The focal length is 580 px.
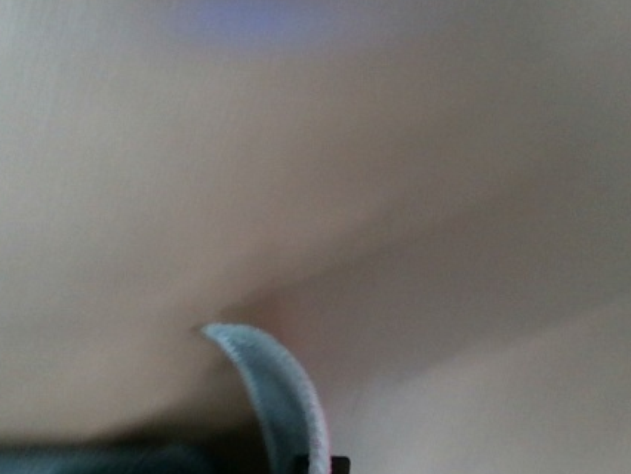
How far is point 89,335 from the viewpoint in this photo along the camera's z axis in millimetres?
169

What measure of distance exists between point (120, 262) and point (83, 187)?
2.2 centimetres

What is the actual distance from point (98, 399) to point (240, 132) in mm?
93

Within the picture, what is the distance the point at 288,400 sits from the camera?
16.5 cm

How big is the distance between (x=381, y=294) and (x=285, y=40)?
3.06 inches

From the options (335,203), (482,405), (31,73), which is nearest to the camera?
(31,73)

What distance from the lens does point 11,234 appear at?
0.507ft

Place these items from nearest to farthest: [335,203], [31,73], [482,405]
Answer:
[31,73] → [335,203] → [482,405]

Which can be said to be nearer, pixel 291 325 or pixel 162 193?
pixel 162 193

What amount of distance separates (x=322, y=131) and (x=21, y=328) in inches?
3.94

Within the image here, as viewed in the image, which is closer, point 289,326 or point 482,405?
point 289,326

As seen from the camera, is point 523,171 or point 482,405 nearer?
point 523,171

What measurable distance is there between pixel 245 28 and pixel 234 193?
41 millimetres

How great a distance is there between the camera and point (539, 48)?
0.153 metres

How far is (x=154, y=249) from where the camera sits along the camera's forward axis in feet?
0.529

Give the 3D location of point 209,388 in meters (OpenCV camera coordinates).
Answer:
(-0.033, 0.048, 0.180)

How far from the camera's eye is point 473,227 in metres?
0.171

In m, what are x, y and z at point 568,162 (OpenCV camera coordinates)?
(0.075, -0.022, 0.166)

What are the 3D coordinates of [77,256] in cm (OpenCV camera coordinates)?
(-6.4, 0.6, 15.9)

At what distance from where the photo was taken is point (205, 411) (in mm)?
183

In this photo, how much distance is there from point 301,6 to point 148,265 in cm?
7.9

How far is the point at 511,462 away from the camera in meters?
0.214

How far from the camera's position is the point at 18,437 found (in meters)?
0.177
